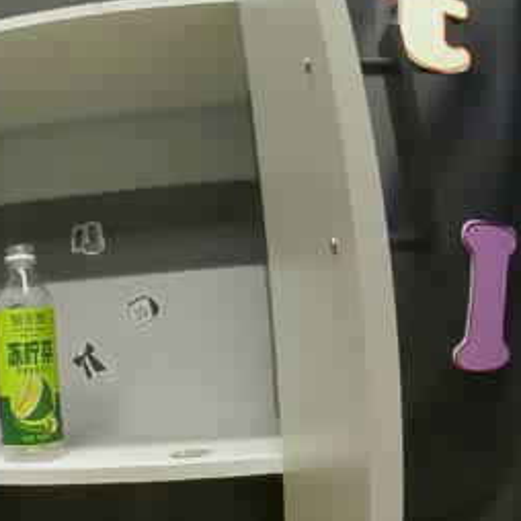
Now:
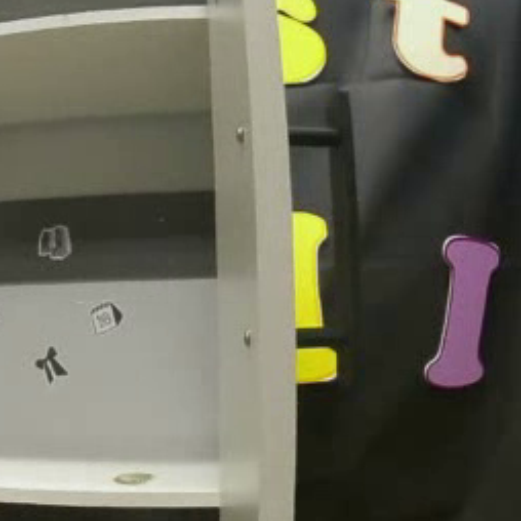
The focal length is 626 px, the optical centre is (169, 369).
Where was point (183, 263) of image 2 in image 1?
[220, 251]
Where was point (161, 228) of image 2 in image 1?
[195, 219]
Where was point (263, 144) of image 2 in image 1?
[338, 74]
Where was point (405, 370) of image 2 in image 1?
[433, 356]
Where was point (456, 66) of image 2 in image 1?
[459, 58]
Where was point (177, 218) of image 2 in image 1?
[211, 208]
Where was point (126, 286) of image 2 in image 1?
[162, 278]
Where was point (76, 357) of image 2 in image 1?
[115, 353]
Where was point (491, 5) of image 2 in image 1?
out of view
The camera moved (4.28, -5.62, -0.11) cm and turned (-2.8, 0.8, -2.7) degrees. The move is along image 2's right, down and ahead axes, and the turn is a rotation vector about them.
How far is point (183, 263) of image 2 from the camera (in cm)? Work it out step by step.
Match in image 1: (220, 251)
Lens distortion: too large to triangulate
Estimated depth ≈ 85.6 cm
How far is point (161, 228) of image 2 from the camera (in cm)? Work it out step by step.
Match in image 1: (195, 219)
Lens distortion: too large to triangulate
Estimated depth ≈ 85.3 cm
